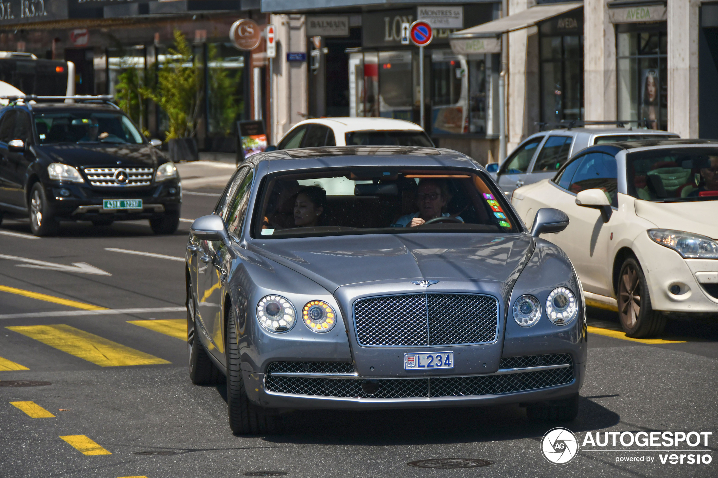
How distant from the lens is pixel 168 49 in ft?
212

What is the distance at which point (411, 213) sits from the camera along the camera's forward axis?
38.5ft

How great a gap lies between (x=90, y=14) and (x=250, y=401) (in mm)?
62107

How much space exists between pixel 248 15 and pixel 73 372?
4787 cm

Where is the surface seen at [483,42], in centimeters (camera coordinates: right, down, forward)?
(286, -453, 4558)

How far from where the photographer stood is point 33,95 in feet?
163

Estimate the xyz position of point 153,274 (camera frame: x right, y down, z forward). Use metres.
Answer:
(-2.32, 0.41, 22.43)

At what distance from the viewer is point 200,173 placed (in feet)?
183

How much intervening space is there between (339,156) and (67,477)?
145 inches

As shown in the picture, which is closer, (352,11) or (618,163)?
(618,163)

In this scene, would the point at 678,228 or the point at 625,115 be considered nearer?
the point at 678,228

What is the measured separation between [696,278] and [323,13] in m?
41.0

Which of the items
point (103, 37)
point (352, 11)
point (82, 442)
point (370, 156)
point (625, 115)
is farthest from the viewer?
point (103, 37)

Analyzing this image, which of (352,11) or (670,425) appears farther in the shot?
(352,11)

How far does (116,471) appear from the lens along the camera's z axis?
9.14 meters

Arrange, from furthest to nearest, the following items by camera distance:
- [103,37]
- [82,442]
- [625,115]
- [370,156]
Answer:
1. [103,37]
2. [625,115]
3. [370,156]
4. [82,442]

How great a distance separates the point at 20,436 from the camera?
33.9 feet

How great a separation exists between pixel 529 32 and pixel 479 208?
34.5 m

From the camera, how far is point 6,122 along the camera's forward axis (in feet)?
105

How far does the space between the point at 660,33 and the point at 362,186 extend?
92.7 ft

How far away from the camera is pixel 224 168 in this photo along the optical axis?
5784 centimetres

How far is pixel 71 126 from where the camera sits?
101 ft

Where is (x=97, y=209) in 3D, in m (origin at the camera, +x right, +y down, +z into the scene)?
(-3.83, -0.43, 29.00)
